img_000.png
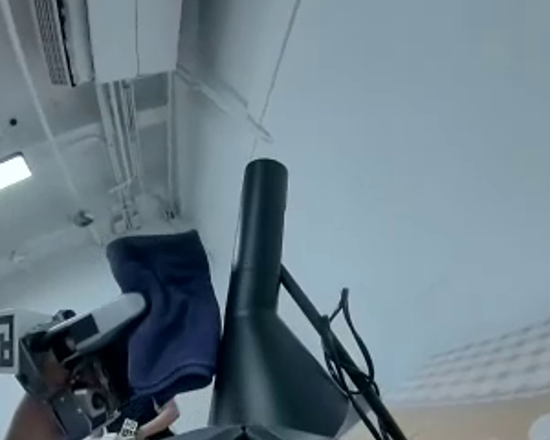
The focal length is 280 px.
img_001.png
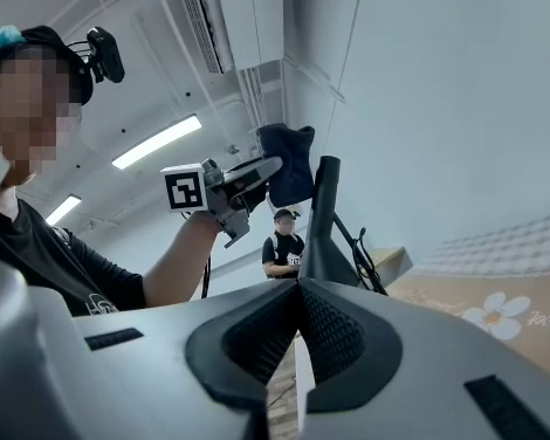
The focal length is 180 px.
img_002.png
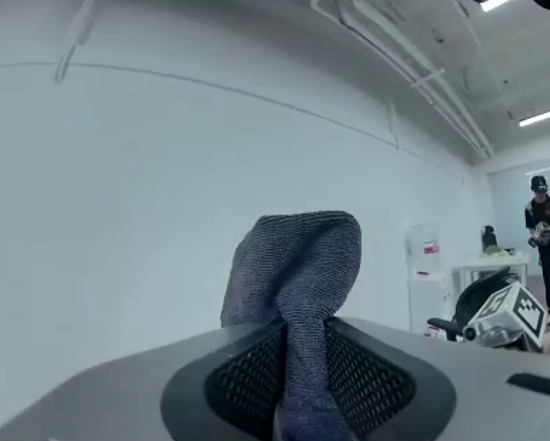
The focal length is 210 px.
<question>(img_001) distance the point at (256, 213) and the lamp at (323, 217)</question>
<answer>Straight line: 2.70 m.</answer>
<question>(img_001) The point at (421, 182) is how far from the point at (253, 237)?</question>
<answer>Roughly 2.46 m.</answer>
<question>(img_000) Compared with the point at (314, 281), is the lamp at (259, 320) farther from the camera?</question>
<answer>no</answer>
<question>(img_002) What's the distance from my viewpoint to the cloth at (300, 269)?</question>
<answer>Depth: 0.10 m.</answer>
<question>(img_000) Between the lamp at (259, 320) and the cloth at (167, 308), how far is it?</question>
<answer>0.09 m</answer>
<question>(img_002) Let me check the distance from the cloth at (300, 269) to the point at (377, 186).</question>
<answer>roughly 1.76 m</answer>
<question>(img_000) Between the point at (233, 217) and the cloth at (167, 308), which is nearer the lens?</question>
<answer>The cloth at (167, 308) is closer to the camera.</answer>
